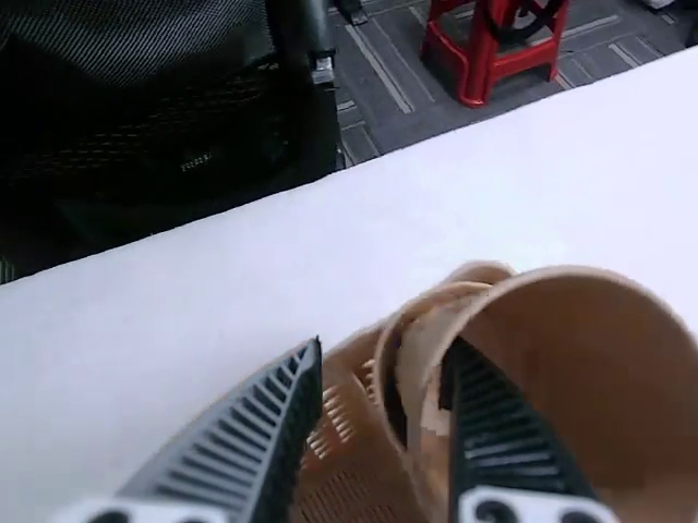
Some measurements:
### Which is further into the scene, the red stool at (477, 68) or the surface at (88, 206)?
the red stool at (477, 68)

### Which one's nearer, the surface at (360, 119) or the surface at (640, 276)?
the surface at (640, 276)

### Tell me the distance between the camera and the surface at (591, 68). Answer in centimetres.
about 137.6 cm

